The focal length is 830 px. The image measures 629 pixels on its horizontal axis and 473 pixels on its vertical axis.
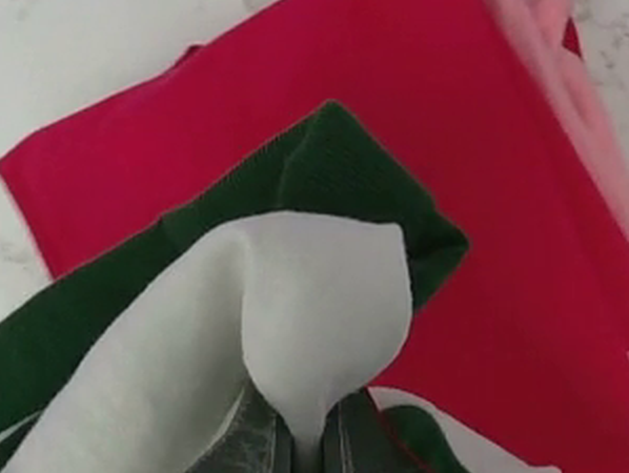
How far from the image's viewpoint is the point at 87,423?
17.2 centimetres

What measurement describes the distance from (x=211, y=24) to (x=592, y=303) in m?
0.240

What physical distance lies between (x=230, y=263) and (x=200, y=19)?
0.982 ft

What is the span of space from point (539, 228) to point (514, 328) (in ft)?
0.123

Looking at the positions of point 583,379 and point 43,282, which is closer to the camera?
point 583,379

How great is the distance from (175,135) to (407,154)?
0.319 feet

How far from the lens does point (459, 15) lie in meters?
0.307

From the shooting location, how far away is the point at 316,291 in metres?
0.131

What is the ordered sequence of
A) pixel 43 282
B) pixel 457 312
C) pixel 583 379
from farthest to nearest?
pixel 43 282 > pixel 457 312 > pixel 583 379

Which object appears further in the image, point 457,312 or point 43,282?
point 43,282

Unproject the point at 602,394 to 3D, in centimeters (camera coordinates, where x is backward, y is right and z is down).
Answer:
(-27.8, 9.9, 5.4)

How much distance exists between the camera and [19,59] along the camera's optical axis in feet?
1.496

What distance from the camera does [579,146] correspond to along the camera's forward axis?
1.001 feet

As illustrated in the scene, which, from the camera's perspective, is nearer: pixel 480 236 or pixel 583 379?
pixel 583 379

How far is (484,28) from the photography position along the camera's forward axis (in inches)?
12.00

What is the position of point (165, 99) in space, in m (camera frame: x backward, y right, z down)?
(-0.345, -0.062, -0.056)

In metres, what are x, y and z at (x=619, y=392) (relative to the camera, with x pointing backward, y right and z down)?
(-0.278, 0.104, 0.053)

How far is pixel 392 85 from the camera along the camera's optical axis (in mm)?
314

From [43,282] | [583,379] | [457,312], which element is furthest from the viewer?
[43,282]

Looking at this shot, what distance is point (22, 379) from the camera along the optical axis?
0.663 feet

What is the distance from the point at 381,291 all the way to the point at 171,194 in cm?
22.2

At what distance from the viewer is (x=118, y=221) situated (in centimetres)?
34.9

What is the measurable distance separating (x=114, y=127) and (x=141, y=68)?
0.090 meters
